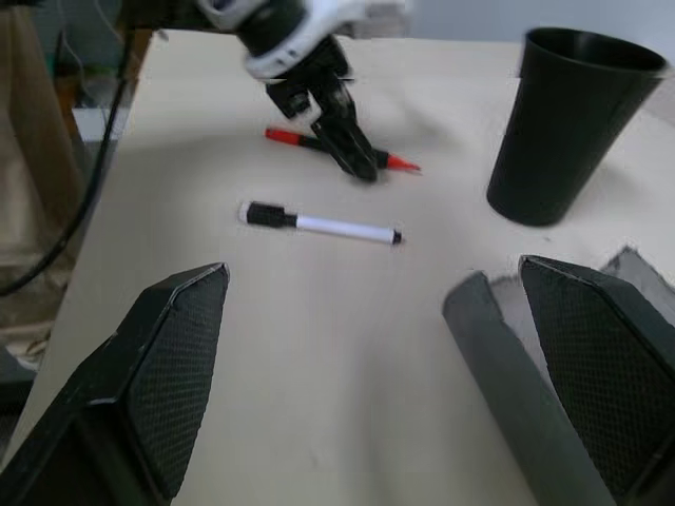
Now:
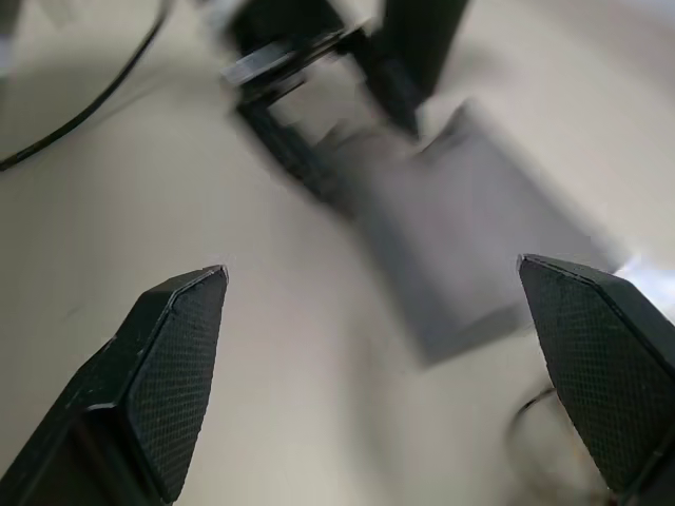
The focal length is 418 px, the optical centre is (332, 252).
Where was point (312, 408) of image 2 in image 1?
out of view
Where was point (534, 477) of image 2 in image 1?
out of view
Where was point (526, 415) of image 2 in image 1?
out of view
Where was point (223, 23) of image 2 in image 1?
moved
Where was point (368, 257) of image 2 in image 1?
[522, 463]
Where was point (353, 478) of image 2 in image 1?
out of view
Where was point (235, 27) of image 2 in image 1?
moved
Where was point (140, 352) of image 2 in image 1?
on the gripper
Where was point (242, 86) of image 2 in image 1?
moved
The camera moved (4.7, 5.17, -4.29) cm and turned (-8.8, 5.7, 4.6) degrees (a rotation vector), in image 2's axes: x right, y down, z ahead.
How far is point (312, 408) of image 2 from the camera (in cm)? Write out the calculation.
In image 1: out of view, so can't triangulate
Depth ≈ 17.8 cm
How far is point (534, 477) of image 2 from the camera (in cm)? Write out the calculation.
In image 1: out of view, so can't triangulate
Depth ≈ 16.9 cm
